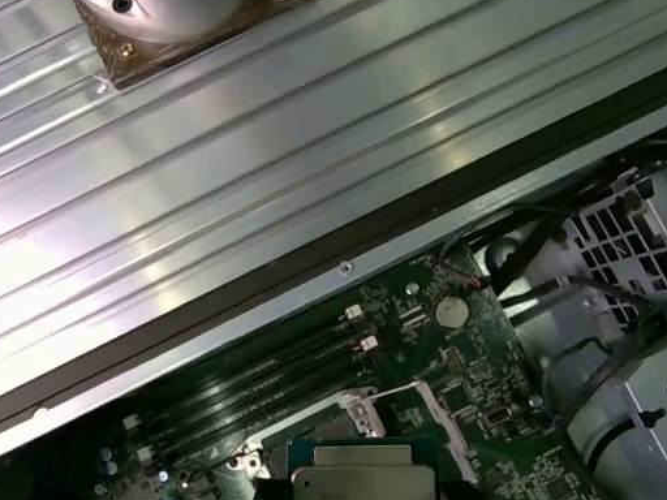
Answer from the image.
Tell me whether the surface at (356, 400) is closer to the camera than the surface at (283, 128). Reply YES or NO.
YES
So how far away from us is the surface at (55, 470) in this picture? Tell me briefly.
Estimated at 308 millimetres.
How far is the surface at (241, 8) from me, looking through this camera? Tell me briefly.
Roughly 369 millimetres.
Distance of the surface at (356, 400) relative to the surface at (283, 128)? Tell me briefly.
roughly 194 millimetres
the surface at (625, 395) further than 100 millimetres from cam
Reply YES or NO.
YES
